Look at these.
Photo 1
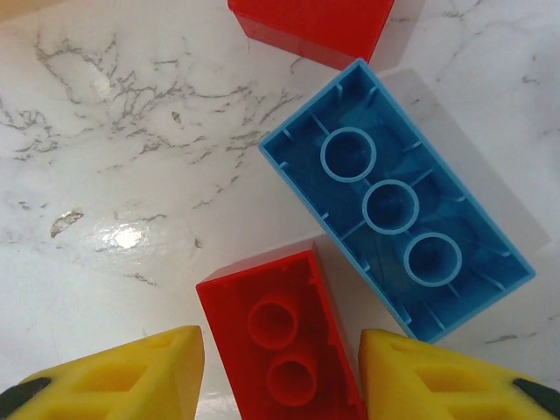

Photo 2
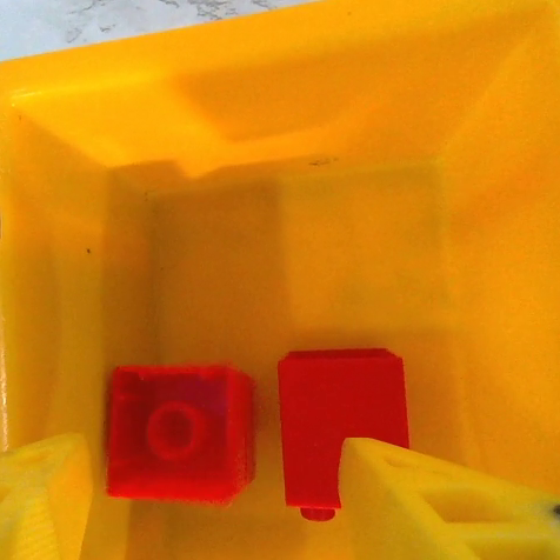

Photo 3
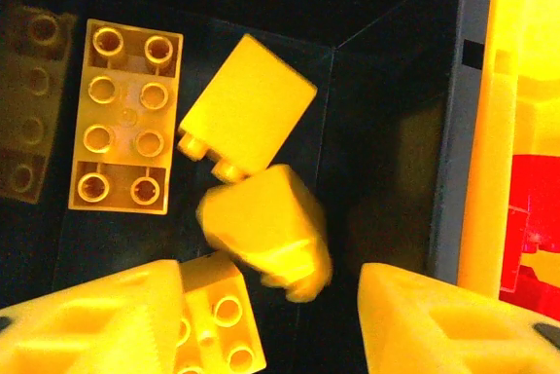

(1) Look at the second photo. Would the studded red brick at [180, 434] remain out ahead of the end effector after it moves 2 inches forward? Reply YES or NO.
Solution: NO.
